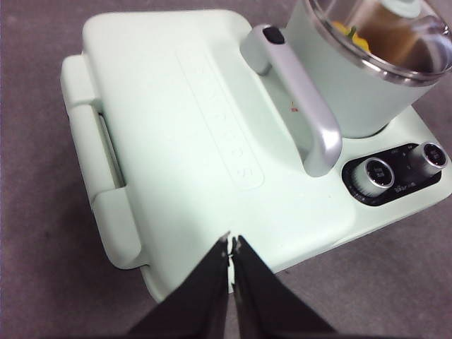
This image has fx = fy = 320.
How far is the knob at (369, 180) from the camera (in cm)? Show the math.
Real span ≈ 3.7 cm
Edge pixels: (359, 191), (386, 163)
Apparent span = √((386 − 359)² + (191 − 163)²) = 39 px
Depth = focal length × real span / apparent span = 320 × 3.7 / 39 = 30.4 cm
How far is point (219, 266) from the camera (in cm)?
9.6
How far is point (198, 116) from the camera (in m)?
0.259
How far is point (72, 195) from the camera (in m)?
0.291
